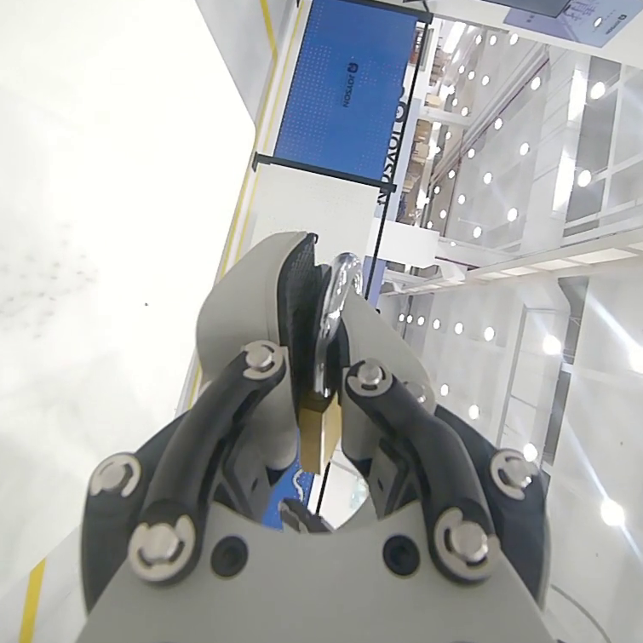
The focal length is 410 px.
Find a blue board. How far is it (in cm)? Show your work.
Pixel: (356, 50)
Endpoints: (327, 167), (365, 5)
Apparent size = √((365 − 327)² + (167 − 5)²) = 166 px
Real size ≈ 145.2 cm
Distance from the camera = focal length × real size / apparent size = 410 × 145.2 / 166 = 358.6 cm
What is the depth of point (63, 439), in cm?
39.4
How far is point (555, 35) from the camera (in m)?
3.31
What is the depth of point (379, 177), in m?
3.40
